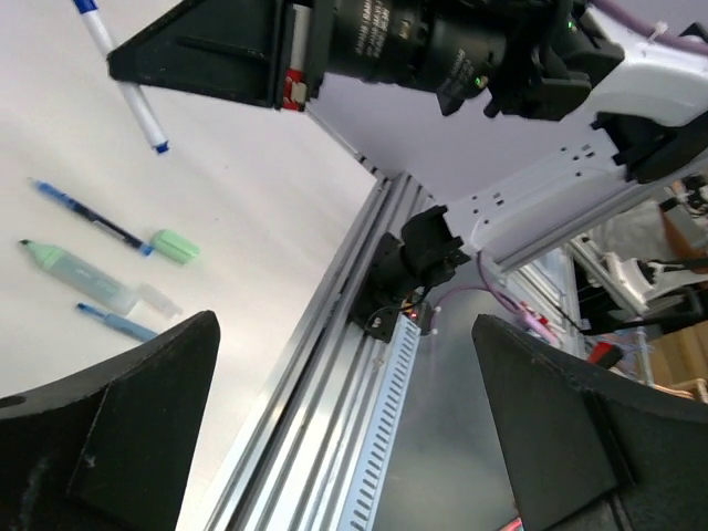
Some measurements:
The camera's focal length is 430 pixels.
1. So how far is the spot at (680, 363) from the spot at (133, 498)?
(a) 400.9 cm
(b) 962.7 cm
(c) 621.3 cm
(a) 400.9 cm
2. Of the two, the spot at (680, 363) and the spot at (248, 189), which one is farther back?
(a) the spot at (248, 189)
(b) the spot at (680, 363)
(b) the spot at (680, 363)
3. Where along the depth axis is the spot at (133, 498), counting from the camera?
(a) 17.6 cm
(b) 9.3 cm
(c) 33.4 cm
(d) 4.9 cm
(b) 9.3 cm
